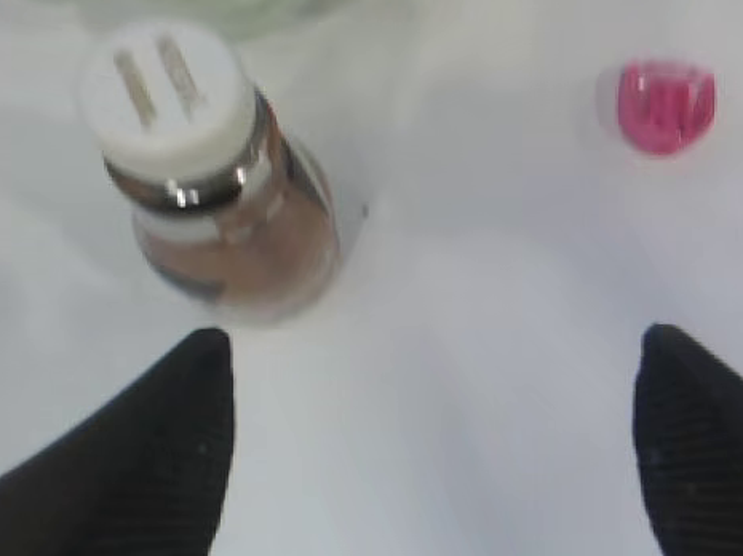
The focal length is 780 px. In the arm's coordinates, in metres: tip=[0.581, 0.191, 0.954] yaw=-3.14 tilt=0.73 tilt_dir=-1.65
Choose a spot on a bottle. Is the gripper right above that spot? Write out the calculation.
Bottle: pixel (234, 221)
Where the gripper would land: (389, 434)
Gap right in the image ≈ -0.044 m
Gap up in the image ≈ 0.042 m
Image right, in the arm's axes = (cos(yaw), sin(yaw)) = (cos(-3.14), sin(-3.14)) = (-1.000, -0.002)
Image up, in the arm's axes = (-sin(yaw), cos(yaw)) = (0.002, -1.000)
Move = gap right × image right + gap up × image up = -0.044 × (-1.000, -0.002) + 0.042 × (0.002, -1.000) = (0.044, -0.042) m
New position = tip + move = (0.581, 0.191) + (0.044, -0.042) = (0.625, 0.149) m
Distance to move = √(0.044² + (-0.042)²) = 0.061 m
Lined up (within 0.02 m)? 0.061 ≥ 0.02, so no
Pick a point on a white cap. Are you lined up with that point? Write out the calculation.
White cap: pixel (166, 90)
Where the gripper would land: (389, 434)
Gap right in the image ≈ -0.052 m
Gap up in the image ≈ 0.056 m
Image right, in the arm's axes = (cos(yaw), sin(yaw)) = (cos(-3.14), sin(-3.14)) = (-1.000, -0.002)
Image up, in the arm's axes = (-sin(yaw), cos(yaw)) = (0.002, -1.000)
Move = gap right × image right + gap up × image up = -0.052 × (-1.000, -0.002) + 0.056 × (0.002, -1.000) = (0.052, -0.056) m
New position = tip + move = (0.581, 0.191) + (0.052, -0.056) = (0.633, 0.135) m
Distance to move = √(0.052² + (-0.056)²) = 0.076 m
Lined up (within 0.02 m)? 0.076 ≥ 0.02, so no
